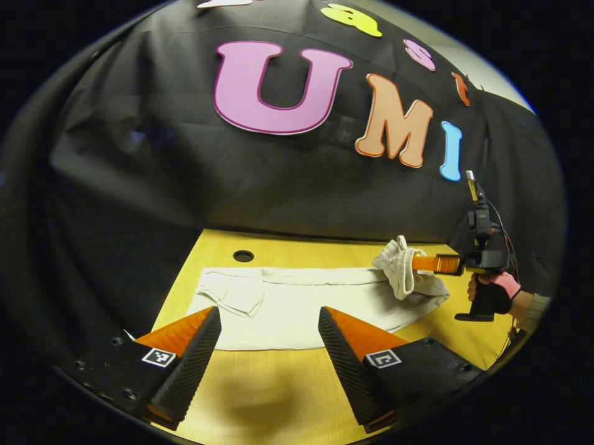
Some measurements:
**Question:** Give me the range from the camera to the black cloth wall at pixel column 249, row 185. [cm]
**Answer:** 48.0 cm

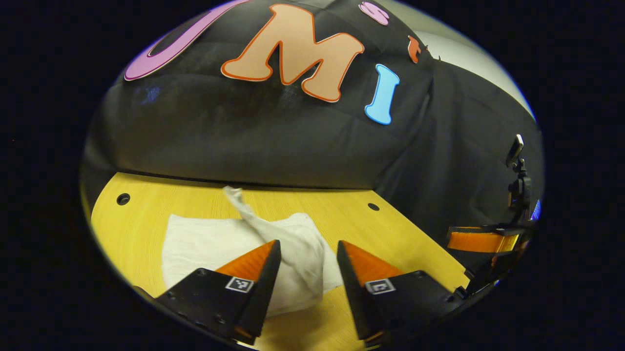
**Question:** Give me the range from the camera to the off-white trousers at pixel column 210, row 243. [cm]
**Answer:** 21.3 cm

